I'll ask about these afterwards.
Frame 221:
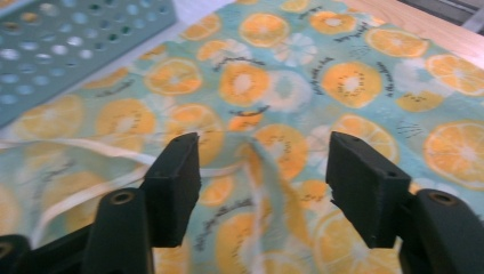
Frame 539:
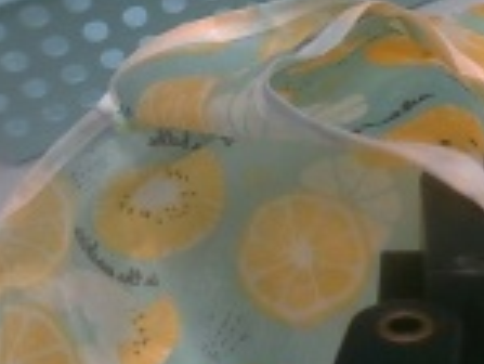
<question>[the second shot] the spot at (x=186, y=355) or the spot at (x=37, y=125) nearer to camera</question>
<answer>spot at (x=186, y=355)</answer>
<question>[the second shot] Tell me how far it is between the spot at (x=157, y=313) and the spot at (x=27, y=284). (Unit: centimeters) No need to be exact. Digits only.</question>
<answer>5</answer>
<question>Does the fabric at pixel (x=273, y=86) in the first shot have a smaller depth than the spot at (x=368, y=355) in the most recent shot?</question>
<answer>No.</answer>
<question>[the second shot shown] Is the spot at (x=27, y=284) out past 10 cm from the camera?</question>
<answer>Yes.</answer>
